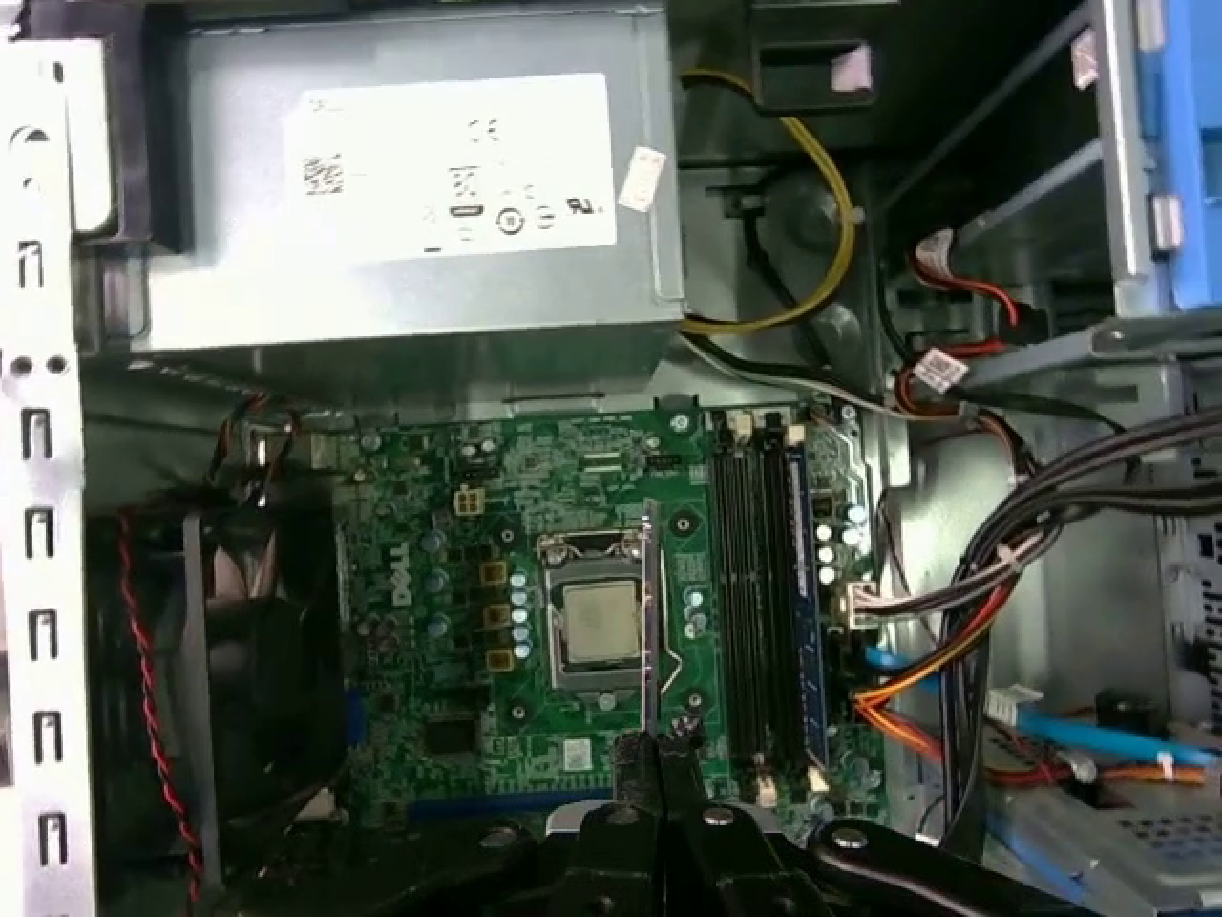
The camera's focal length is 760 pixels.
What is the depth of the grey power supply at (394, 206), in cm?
18.3
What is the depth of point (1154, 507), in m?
0.238
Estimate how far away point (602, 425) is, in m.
0.324
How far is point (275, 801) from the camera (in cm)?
21.3
